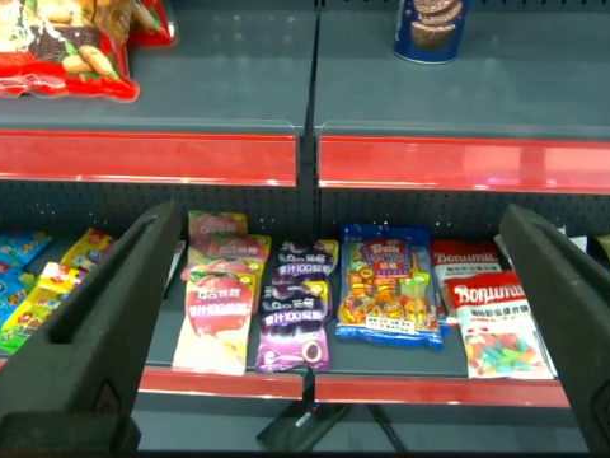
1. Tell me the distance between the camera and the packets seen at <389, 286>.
66.7cm
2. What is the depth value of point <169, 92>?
37.6cm
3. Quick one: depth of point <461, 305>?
64.4cm
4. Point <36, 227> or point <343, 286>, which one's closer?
point <343, 286>
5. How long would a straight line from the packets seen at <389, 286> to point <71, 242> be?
59.1cm
